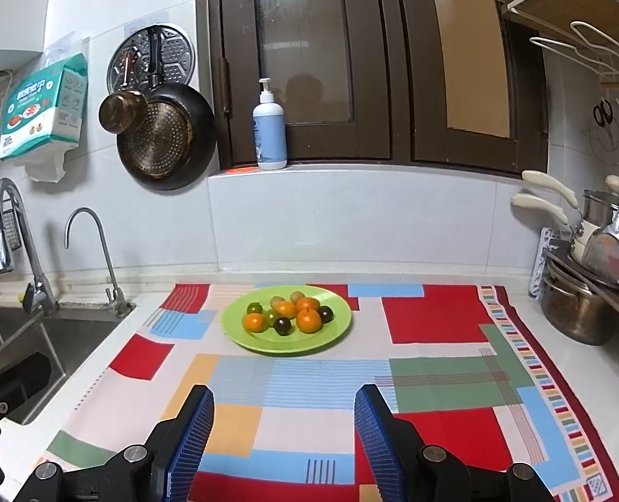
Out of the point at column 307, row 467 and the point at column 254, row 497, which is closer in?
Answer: point at column 254, row 497
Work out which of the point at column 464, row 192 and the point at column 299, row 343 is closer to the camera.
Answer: point at column 299, row 343
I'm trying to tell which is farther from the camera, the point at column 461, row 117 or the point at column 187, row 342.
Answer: point at column 461, row 117
